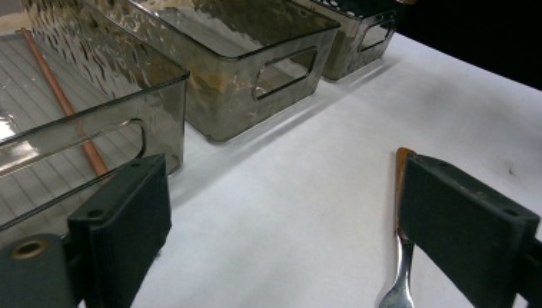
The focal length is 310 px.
1. distance from camera to pixel 312,102? In centimetres, please. Number only.
32.8
2. What's the range from the camera to pixel 77,103? In centimetres, please. Number only.
24.9
3. Looking at this photo, is pixel 283,86 or pixel 77,268 farther from where the picture was taken?
pixel 283,86
4. From the camera's viewpoint, is pixel 293,29 closer in than pixel 455,68?
yes
